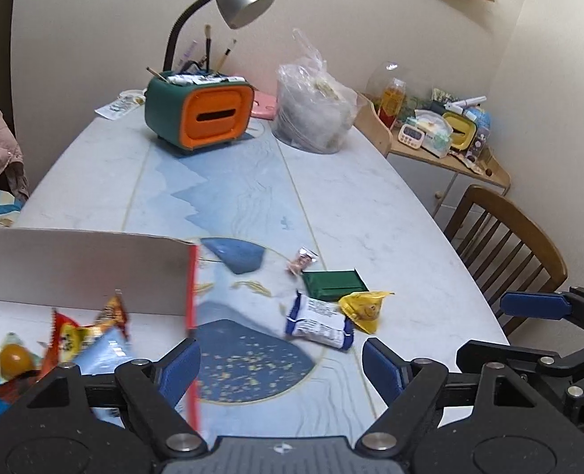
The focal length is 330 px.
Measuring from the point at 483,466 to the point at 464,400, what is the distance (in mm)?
46

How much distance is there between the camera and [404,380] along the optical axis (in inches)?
3.83

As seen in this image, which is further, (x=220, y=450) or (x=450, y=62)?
(x=450, y=62)

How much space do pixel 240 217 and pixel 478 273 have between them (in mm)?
927

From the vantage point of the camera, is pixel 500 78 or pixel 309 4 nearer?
pixel 309 4

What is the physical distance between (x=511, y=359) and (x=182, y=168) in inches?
23.42

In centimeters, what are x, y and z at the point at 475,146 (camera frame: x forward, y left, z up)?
(112.4, -71.2, 36.6)

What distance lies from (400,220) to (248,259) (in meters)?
0.35

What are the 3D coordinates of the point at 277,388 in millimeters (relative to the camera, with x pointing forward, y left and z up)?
(313, 14, -154)

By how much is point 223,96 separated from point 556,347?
1.20 metres

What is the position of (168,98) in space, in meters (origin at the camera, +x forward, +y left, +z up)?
(0.555, 0.227, 0.263)

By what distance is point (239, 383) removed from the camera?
307mm

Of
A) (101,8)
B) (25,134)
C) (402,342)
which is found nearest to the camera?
(402,342)

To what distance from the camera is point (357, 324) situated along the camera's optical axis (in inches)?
16.05

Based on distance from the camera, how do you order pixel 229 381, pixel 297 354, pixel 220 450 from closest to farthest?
1. pixel 220 450
2. pixel 229 381
3. pixel 297 354

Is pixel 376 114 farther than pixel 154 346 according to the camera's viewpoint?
Yes

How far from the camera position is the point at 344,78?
107.0 cm

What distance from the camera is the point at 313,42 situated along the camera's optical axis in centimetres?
97.5

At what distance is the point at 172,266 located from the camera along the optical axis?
0.30m

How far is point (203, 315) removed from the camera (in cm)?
36.0

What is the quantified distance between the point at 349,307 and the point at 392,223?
0.29 m

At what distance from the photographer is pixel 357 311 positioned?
0.39m

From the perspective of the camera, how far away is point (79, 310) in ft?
1.02
